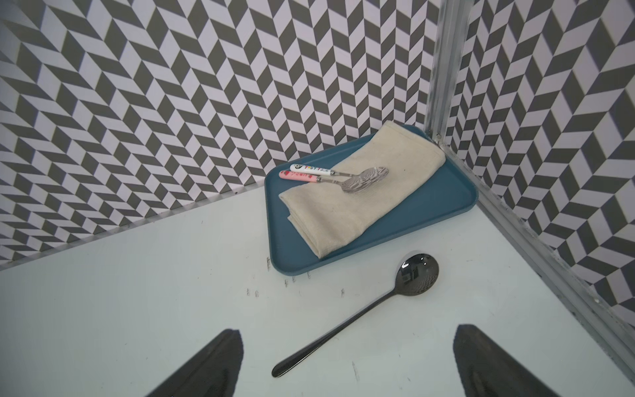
From the viewpoint, the point at (448, 170) is farther than the point at (371, 247) by approximately 50 mm.
The point at (83, 60) is at a depth of 292 mm.
Depth-wise, the point at (264, 164) exceeds the point at (510, 59) by 156 mm.
For the point at (83, 294) versus the point at (569, 252), the deeper object is the point at (83, 294).
The vector from the point at (510, 59) to the point at (83, 294) has a length of 684 mm.
